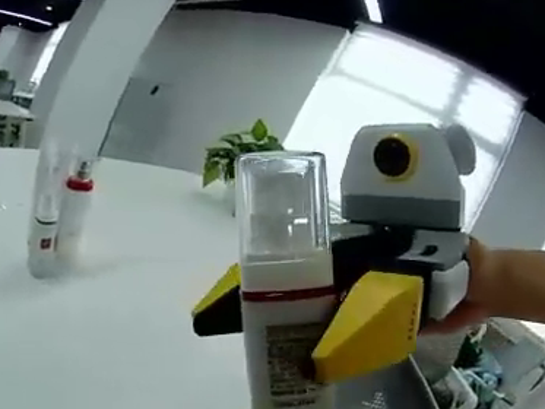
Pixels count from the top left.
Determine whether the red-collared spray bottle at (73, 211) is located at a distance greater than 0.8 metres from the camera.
No.

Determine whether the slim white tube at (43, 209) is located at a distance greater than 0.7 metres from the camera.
No.

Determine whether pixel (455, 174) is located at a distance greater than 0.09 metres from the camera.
Yes.

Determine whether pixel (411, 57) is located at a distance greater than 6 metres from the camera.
No.

